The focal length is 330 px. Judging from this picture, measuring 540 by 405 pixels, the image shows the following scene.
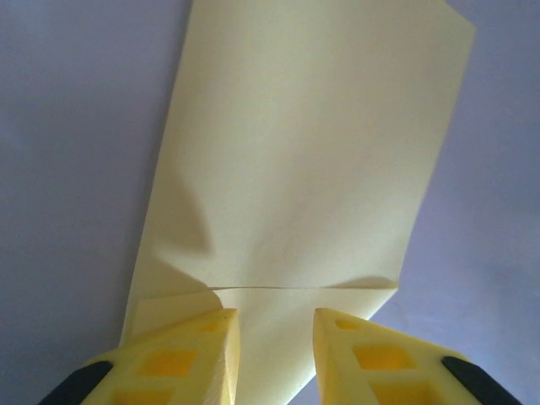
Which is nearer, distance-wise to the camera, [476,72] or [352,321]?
[352,321]

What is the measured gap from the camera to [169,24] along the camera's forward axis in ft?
0.249

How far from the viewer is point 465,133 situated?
132 mm

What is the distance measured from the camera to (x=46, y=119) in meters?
0.069

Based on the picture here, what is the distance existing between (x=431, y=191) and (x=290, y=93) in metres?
0.072

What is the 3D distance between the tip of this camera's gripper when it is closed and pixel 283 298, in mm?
13

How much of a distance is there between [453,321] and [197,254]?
130mm

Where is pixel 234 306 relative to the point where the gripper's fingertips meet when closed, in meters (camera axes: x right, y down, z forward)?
(-0.012, -0.004, 0.004)

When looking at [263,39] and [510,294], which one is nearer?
[263,39]

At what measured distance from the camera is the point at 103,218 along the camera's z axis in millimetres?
77

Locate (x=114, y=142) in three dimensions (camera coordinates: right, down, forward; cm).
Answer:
(-3.6, -1.4, 7.5)

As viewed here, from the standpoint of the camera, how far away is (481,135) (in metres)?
0.138

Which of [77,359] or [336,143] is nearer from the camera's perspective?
[77,359]

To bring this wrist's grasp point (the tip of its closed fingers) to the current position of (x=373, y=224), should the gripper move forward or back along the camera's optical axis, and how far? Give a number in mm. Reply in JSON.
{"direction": "forward", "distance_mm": 24}

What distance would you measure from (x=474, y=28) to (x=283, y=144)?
9.3 centimetres

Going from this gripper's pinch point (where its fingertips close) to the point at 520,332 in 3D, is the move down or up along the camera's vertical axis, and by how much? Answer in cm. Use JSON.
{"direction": "down", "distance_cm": 3.9}

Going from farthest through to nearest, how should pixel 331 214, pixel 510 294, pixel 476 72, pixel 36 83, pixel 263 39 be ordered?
1. pixel 510 294
2. pixel 476 72
3. pixel 331 214
4. pixel 263 39
5. pixel 36 83

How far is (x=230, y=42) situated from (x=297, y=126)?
0.094 feet

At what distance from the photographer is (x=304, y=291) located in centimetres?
10.8

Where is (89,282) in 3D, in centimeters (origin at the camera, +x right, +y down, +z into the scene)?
(-4.3, 1.9, 7.8)

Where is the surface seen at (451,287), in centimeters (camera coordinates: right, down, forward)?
(8.1, 3.8, 14.7)

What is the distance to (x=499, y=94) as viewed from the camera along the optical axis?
139 mm

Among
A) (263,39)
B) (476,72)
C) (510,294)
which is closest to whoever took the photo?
(263,39)

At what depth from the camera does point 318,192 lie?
0.104m

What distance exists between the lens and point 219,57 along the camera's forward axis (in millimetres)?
83

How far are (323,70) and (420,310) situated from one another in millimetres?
106
